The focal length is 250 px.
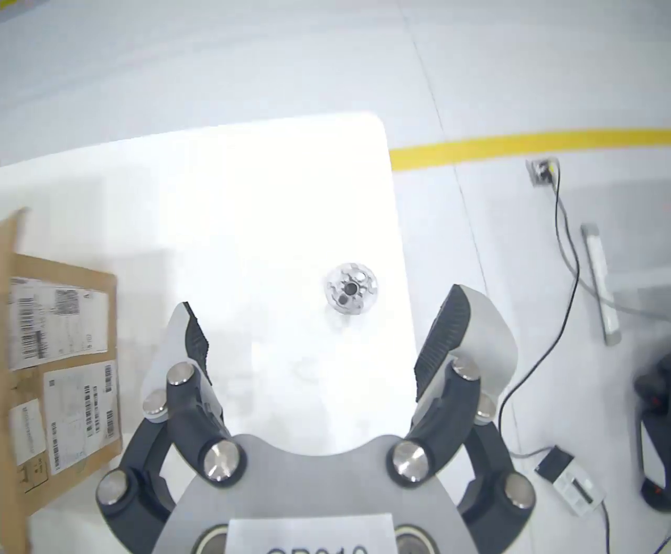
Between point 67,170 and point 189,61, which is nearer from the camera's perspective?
point 67,170

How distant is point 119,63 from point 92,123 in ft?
1.15

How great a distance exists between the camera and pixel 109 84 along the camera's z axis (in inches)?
42.63

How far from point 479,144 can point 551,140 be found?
1.176 ft

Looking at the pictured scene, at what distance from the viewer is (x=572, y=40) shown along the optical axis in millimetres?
1154

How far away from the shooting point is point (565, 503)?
751mm

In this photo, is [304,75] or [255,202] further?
[304,75]

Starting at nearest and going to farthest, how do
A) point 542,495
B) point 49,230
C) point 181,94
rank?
1. point 49,230
2. point 542,495
3. point 181,94

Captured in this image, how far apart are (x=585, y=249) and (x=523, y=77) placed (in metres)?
0.86

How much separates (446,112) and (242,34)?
3.345ft

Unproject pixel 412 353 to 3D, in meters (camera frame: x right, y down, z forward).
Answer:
(0.106, 0.102, 0.321)

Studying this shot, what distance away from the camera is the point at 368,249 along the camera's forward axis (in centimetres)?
33.6

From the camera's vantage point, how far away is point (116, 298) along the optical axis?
12.86 inches

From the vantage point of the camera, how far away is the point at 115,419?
30.0cm

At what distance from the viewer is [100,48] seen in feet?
3.69

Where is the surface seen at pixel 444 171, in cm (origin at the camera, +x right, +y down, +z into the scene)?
(44.8, -39.5, 96.1)

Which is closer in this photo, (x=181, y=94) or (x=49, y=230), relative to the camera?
(x=49, y=230)

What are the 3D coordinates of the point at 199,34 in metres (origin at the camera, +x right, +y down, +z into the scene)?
(-0.617, -1.151, 1.130)

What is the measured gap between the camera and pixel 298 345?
32.1cm

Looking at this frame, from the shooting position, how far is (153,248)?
1.104 ft

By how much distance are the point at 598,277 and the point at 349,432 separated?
1195mm

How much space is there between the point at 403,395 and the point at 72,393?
0.36 metres

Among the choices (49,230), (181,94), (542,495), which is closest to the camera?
(49,230)
